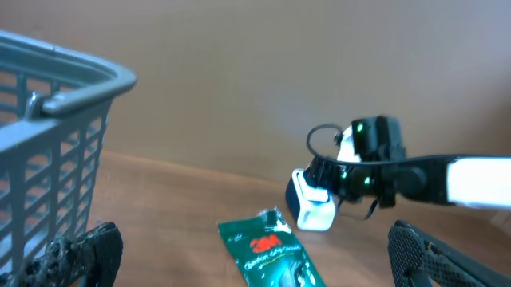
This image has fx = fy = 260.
The TCP must translate sideways to align with the packet, by 27 mm to the right.
The along-axis distance from the fingertips to the packet works out to 227 mm.
Measured in the wrist cam image, the packet's vertical distance from the end effector's aim line is 286 mm down.
